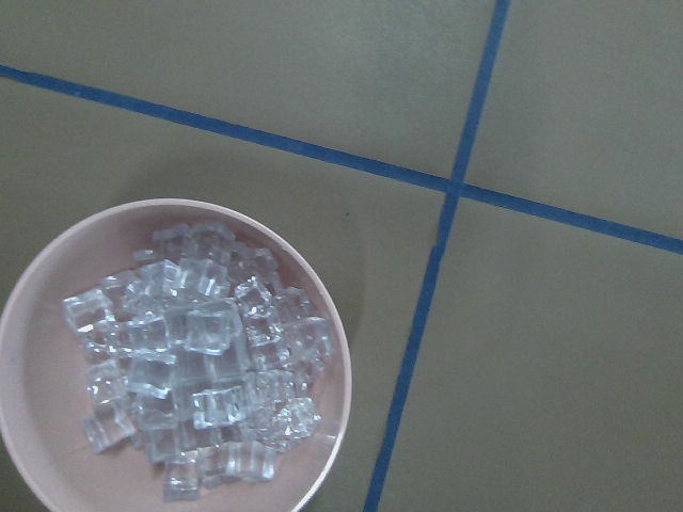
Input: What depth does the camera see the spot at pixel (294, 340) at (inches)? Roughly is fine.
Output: Around 13 inches
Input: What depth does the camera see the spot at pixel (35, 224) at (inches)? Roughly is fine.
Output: Around 15 inches
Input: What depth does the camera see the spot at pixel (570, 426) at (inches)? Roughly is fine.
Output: Around 14 inches
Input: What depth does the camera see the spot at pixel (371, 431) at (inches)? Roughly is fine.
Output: Around 14 inches
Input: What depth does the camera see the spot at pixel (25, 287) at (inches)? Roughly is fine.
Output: Around 11 inches
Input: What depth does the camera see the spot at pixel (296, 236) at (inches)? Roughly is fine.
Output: Around 15 inches
